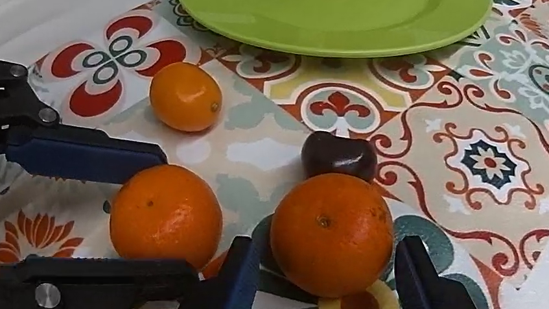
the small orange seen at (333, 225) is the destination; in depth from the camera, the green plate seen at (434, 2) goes closer
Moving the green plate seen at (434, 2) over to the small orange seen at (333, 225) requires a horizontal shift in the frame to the left.
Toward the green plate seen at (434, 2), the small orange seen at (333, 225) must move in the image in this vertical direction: up.
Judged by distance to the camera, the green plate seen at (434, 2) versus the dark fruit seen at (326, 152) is farther.
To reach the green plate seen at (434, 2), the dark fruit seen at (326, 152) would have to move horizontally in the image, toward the right.
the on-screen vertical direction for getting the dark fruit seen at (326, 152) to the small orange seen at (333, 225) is down
